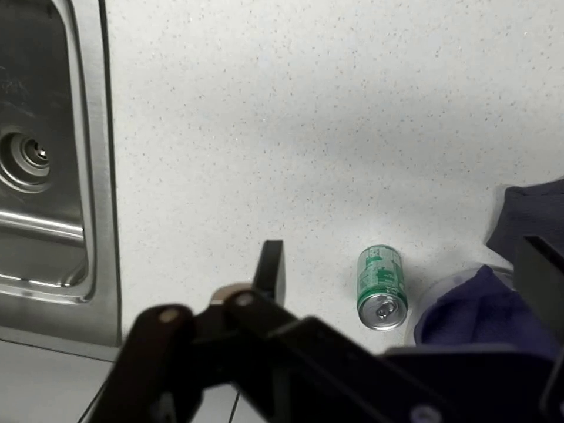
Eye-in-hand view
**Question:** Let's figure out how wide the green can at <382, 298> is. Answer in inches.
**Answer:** ~2.0 in

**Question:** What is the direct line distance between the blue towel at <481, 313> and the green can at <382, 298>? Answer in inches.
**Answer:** ~5.2 in

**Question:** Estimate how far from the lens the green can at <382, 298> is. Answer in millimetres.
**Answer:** ~470 mm

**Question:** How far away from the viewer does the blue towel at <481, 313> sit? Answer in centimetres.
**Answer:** ~51.2 cm

